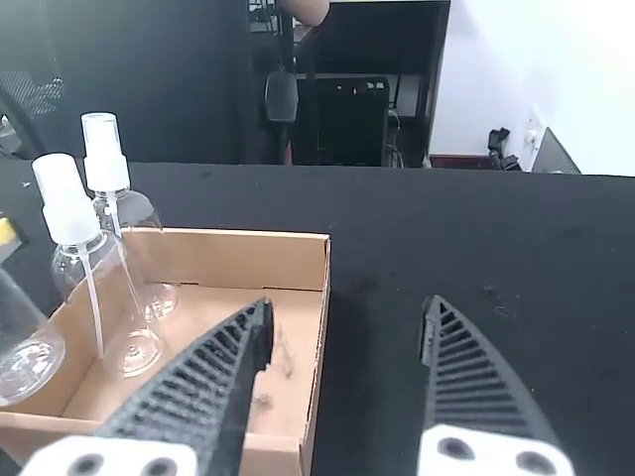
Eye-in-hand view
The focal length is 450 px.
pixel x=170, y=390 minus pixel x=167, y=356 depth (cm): -18.8
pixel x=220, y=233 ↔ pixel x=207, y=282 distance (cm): 4.6
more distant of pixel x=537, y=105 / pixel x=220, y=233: pixel x=537, y=105
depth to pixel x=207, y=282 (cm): 32.3
